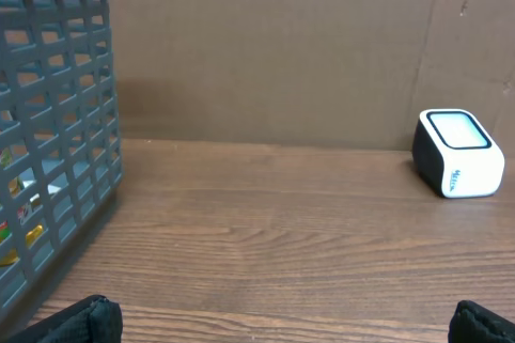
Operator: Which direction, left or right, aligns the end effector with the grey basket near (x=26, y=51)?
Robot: left
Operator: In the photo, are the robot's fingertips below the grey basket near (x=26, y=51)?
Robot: yes
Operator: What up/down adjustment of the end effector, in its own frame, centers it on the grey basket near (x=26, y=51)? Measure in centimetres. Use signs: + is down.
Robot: -5.6
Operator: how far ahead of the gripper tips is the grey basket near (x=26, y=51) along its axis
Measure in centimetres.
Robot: 18.2
